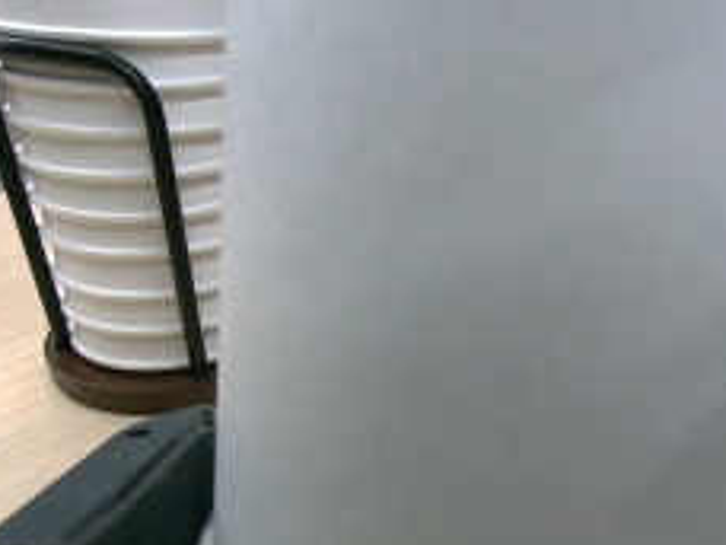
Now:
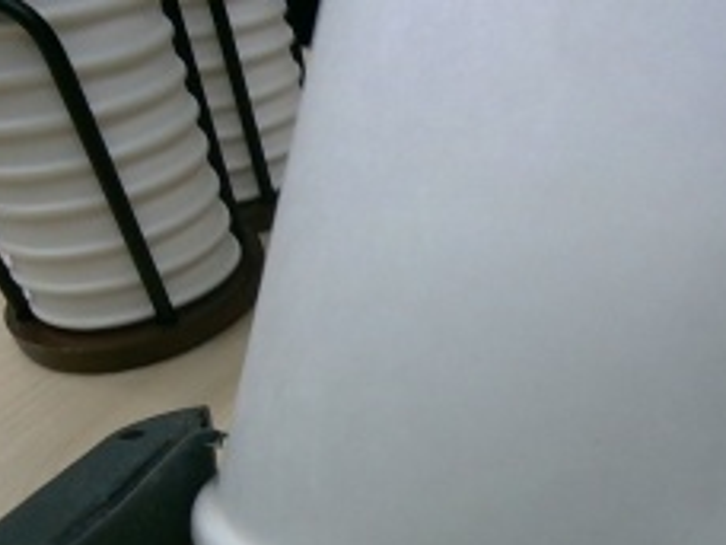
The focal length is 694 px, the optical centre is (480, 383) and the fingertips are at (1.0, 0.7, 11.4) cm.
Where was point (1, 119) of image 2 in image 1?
[91, 167]
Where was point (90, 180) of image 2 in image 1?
[159, 233]
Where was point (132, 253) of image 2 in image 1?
[180, 305]
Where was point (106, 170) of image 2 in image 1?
[175, 226]
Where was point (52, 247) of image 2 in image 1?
[107, 287]
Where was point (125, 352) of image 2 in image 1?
[152, 396]
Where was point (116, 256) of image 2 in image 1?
[165, 306]
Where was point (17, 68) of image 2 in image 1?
[118, 125]
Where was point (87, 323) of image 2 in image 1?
[122, 363]
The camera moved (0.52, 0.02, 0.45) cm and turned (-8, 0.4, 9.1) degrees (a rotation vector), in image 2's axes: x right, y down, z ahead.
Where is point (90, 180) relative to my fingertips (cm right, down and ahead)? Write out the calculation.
Match in image 1: (159, 233)
Lens distortion: small
With the camera's turn undone = (159, 233) rotated by (8, -0.4, -9.1) degrees = (113, 184)
Parallax in x = 113 - 90 = 23 px
Pixels from centre = 113 - 480 = -367 px
Depth = (focal length * move right - pixels from centre * move ahead) / parallax = (694 * 0.52 - (-367) * 0.45) / 23 = (360.88 - (-165.15)) / 23 = 526.03 / 23 = 22.9 cm
Right of the camera: about -13.0 cm
Down from the camera: about -6.8 cm
From the fingertips = (right, down, depth) - fingertips = (-13.0, -6.8, 22.9) - (1.0, 0.7, 11.4) = (-14.0, -7.5, 11.5) cm
Is that point where the fingertips would close? no
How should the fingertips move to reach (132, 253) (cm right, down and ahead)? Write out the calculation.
Match in image 1: (180, 305)
Lens distortion: small, but the shift is too small to rely on once the turn is undone
Depth: about 24.6 cm
Right of the camera: about -12.5 cm
Down from the camera: about -4.6 cm
From the fingertips = (right, down, depth) - fingertips = (-12.5, -4.6, 24.6) - (1.0, 0.7, 11.4) = (-13.5, -5.3, 13.2) cm
Is that point where the fingertips would close? no
